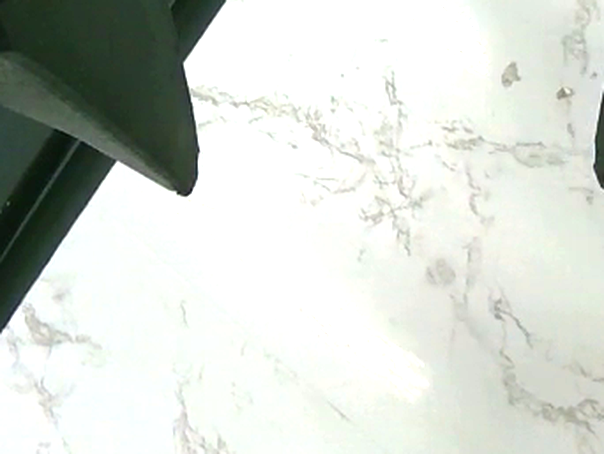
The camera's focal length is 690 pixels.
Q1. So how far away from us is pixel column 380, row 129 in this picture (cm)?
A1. 32.1cm.

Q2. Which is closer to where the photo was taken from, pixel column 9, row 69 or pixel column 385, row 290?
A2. Pixel column 9, row 69.

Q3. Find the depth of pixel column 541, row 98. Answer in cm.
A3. 29.6cm.

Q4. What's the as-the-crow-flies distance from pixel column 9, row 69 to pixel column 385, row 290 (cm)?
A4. 24.0cm.

